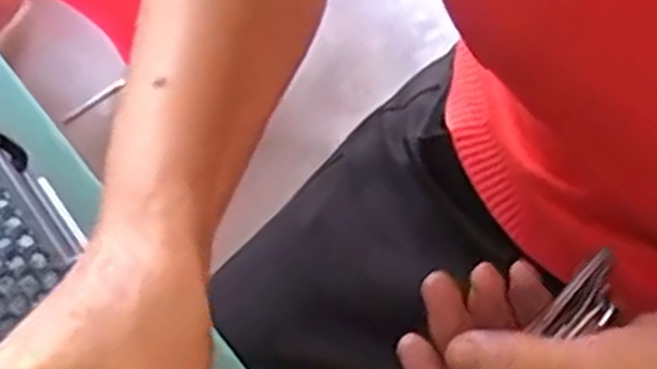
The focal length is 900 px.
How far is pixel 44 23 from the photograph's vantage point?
1.32 metres

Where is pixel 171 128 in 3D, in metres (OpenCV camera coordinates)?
(-0.052, -0.018, 0.309)

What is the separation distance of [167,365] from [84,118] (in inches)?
40.91

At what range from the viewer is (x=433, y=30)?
1263 mm

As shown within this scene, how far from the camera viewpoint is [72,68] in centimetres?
128.9

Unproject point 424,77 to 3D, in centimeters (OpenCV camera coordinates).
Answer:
(6.2, -6.8, 57.8)

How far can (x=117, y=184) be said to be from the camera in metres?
0.30

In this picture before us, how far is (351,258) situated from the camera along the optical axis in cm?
49.8

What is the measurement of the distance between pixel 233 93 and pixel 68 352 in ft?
0.41

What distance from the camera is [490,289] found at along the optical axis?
0.36m

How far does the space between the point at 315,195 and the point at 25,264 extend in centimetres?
18.7

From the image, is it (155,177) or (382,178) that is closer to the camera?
(155,177)

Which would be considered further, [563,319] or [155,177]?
[563,319]

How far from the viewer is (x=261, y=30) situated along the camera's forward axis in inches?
14.33

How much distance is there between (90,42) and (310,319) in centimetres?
91.9

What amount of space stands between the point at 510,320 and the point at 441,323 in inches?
1.15

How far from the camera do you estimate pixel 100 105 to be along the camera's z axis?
1.27 metres

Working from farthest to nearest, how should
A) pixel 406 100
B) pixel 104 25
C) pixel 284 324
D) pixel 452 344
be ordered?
pixel 104 25 > pixel 406 100 > pixel 284 324 > pixel 452 344

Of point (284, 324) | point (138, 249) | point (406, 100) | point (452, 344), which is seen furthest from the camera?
point (406, 100)

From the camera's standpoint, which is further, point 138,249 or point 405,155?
point 405,155

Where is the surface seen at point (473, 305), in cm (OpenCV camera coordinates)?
(5.9, 4.9, 35.8)

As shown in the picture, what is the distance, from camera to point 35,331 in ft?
0.85

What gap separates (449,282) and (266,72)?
11.2 cm
